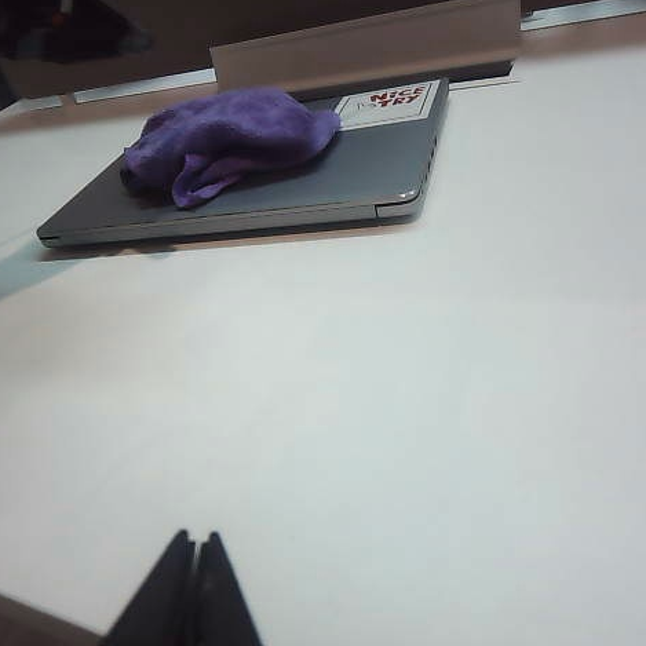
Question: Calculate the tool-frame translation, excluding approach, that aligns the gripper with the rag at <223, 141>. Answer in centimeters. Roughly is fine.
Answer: Move 3 cm left and 6 cm down.

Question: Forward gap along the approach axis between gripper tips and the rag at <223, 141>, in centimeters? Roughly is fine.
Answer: The rag at <223, 141> is 42 cm ahead.

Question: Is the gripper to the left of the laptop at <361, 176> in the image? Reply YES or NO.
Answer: YES

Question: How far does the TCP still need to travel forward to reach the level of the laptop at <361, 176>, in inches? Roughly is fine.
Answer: 15 in from the fingertips.

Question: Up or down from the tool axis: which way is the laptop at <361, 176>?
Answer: You'd move down.

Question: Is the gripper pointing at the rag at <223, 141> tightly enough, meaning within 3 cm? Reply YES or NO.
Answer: NO

